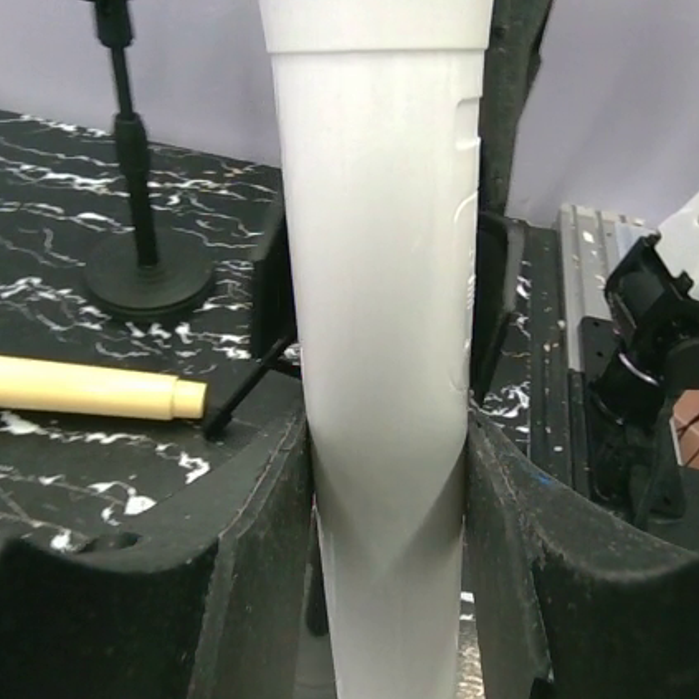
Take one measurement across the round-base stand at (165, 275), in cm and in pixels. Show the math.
Real size ≈ 10.1 cm
Edges: (86, 280), (213, 273)
Size in the image = √((213 - 86)² + (280 - 273)²) = 127 px
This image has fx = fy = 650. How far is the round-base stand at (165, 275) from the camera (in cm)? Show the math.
Depth = focal length × real size / size in the image = 650 × 10.1 / 127 = 51.7 cm
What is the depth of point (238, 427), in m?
0.465
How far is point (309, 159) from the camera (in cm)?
10.2
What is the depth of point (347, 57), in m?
0.092
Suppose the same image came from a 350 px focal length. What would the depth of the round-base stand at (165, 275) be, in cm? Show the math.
Depth = focal length × real size / size in the image = 350 × 10.1 / 127 = 27.8 cm
